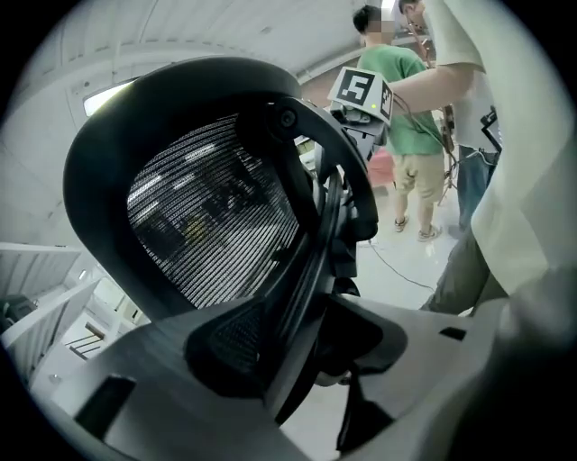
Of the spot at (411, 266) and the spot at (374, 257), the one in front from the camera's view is the spot at (411, 266).
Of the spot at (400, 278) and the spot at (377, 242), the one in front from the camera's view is the spot at (400, 278).
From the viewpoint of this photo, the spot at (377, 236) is 128.4cm away.
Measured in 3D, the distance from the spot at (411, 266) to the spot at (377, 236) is 47.6cm.
